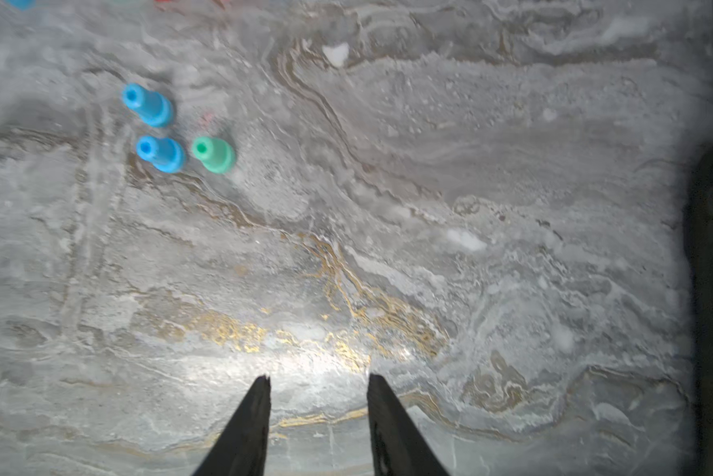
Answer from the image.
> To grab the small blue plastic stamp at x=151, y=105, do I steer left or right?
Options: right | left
left
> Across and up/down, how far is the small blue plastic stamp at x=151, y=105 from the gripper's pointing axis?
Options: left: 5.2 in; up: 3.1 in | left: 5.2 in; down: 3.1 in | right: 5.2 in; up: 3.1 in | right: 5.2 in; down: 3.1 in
left: 5.2 in; up: 3.1 in
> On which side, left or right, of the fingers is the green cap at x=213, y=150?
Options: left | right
left
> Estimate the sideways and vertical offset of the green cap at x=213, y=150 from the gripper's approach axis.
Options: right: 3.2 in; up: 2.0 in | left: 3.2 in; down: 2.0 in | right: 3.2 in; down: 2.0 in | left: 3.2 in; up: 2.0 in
left: 3.2 in; up: 2.0 in
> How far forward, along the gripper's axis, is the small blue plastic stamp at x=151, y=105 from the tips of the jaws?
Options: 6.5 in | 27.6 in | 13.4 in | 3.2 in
6.5 in
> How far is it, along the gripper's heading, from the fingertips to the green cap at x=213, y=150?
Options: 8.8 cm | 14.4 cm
14.4 cm
